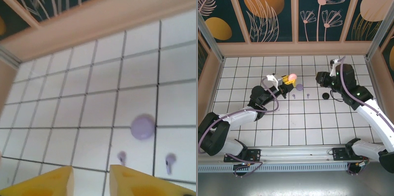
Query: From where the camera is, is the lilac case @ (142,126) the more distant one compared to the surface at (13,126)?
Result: no
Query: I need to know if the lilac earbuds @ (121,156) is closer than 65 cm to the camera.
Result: yes
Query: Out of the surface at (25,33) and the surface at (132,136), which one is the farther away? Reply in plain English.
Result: Of the surface at (25,33) and the surface at (132,136), the one farther from the camera is the surface at (25,33).
